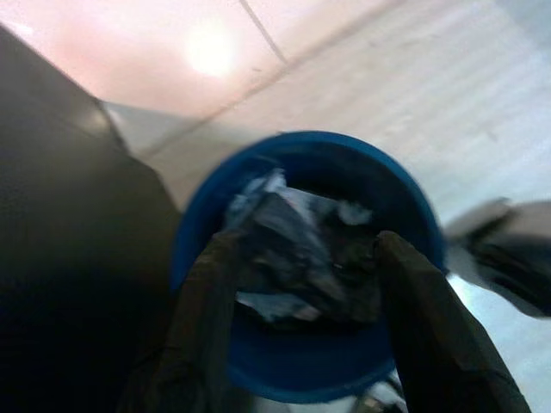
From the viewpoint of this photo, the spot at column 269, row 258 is 44.5cm away.
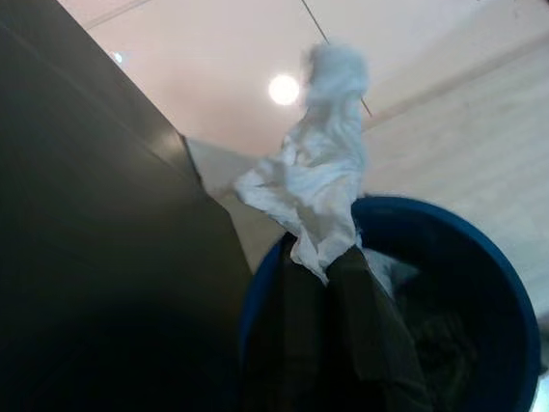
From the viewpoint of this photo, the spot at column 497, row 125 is 70.3cm away.
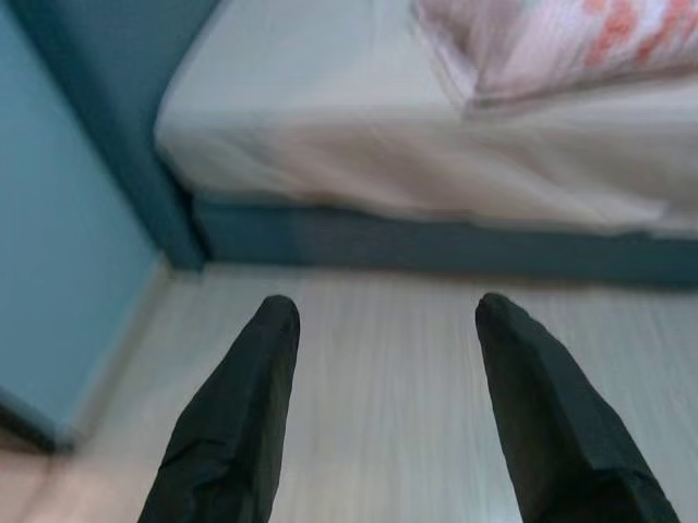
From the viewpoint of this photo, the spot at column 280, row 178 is 82.5cm away.
